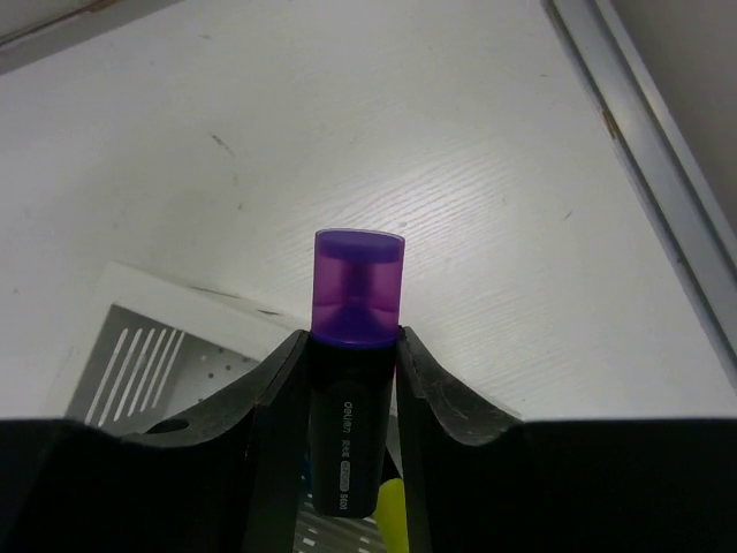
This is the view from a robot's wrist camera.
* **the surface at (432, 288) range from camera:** 32 cm.
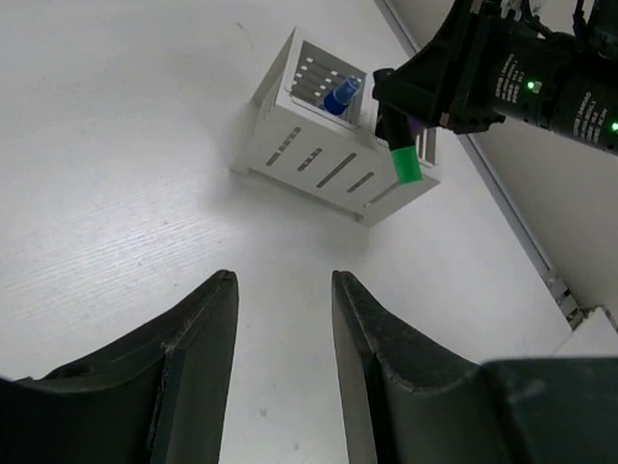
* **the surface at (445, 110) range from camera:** 37 cm.
